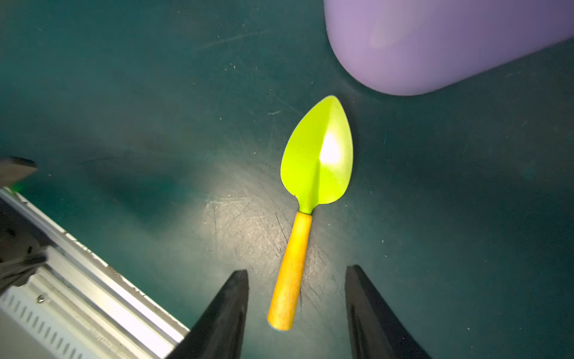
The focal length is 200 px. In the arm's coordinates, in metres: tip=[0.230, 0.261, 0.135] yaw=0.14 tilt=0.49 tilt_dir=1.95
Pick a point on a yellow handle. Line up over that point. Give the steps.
Yellow handle: pixel (288, 287)
Where the gripper would land: (306, 225)
Gap right in the image ≈ -0.017 m
Gap up in the image ≈ -0.053 m
Image right, in the arm's axes = (cos(yaw), sin(yaw)) = (cos(0.14), sin(0.14)) = (0.990, 0.140)
Image up, in the arm's axes = (-sin(yaw), cos(yaw)) = (-0.140, 0.990)
Move = gap right × image right + gap up × image up = -0.017 × (0.990, 0.140) + (-0.053) × (-0.140, 0.990) = (-0.009, -0.055) m
New position = tip + move = (0.230, 0.261) + (-0.009, -0.055) = (0.221, 0.206) m
Distance to move = √((-0.009)² + (-0.055)²) = 0.056 m
Lined up before moving (within 0.02 m)? 0.056 ≥ 0.02, so no
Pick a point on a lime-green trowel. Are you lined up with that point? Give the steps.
Lime-green trowel: pixel (317, 156)
Where the gripper would land: (306, 225)
Gap right in the image ≈ 0.011 m
Gap up in the image ≈ 0.065 m
Image right, in the arm's axes = (cos(yaw), sin(yaw)) = (cos(0.14), sin(0.14)) = (0.990, 0.140)
Image up, in the arm's axes = (-sin(yaw), cos(yaw)) = (-0.140, 0.990)
Move = gap right × image right + gap up × image up = 0.011 × (0.990, 0.140) + 0.065 × (-0.140, 0.990) = (0.002, 0.066) m
New position = tip + move = (0.230, 0.261) + (0.002, 0.066) = (0.232, 0.327) m
Distance to move = √(0.002² + 0.066²) = 0.066 m
Lined up (within 0.02 m)? 0.066 ≥ 0.02, so no
